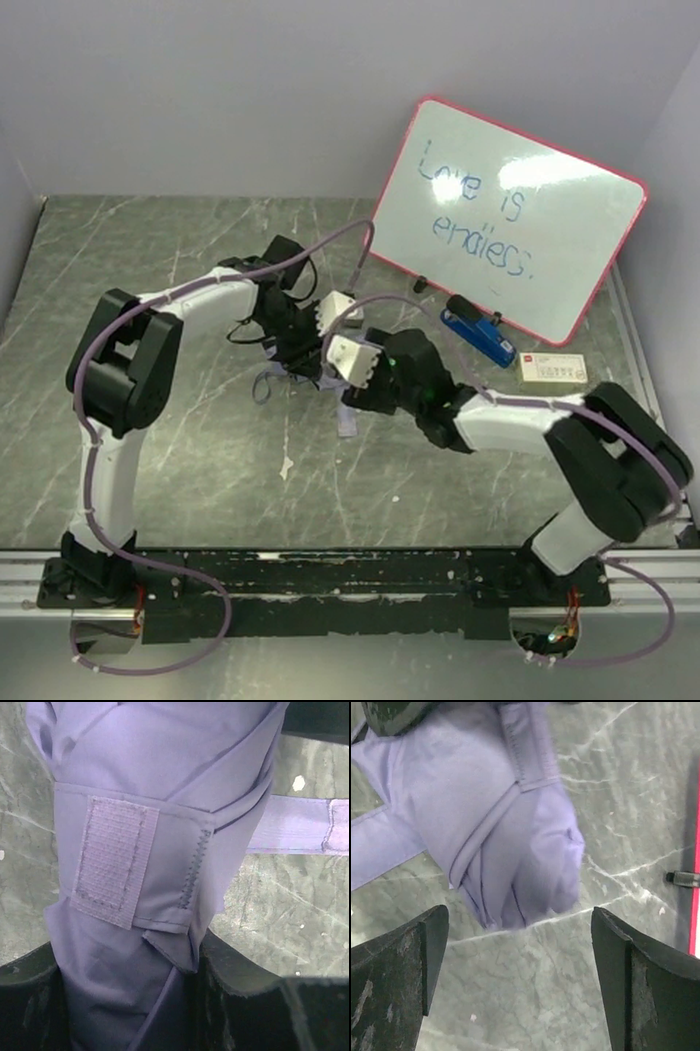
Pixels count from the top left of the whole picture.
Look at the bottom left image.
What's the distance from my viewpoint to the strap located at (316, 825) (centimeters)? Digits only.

16.5

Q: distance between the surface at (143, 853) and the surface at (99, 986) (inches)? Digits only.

1.4

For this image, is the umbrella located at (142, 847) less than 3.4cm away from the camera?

Nope.

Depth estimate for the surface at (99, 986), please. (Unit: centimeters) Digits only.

7.9

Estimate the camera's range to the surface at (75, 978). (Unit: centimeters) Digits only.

7.9

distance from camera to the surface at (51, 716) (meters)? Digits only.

0.085

